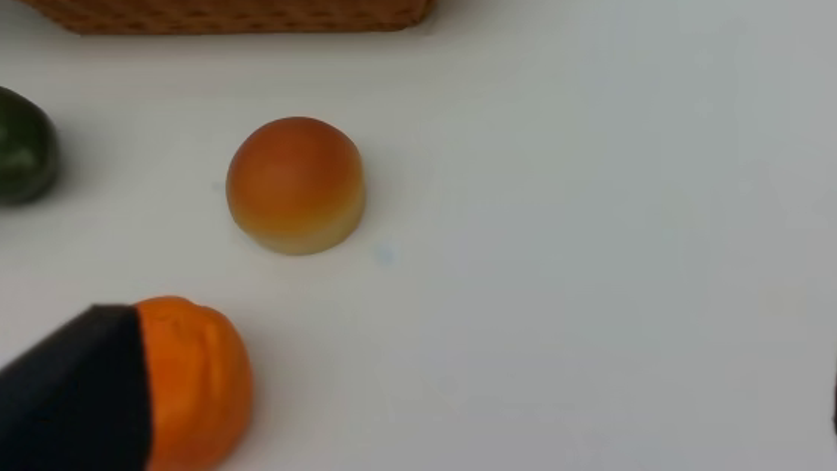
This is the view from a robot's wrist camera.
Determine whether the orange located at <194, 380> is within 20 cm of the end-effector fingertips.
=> no
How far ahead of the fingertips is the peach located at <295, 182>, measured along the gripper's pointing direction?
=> 11 in
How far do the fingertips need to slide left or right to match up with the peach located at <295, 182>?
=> left 3 in
